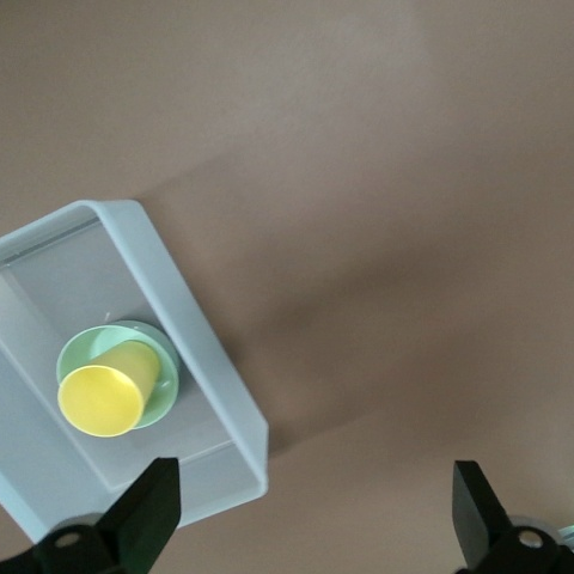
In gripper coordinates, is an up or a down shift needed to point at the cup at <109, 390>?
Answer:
It's down in the gripper's frame.
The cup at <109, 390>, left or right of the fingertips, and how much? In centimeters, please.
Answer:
It's 21.7 cm to the left.
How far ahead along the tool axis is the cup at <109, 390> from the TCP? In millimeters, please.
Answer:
The cup at <109, 390>: 269 mm.
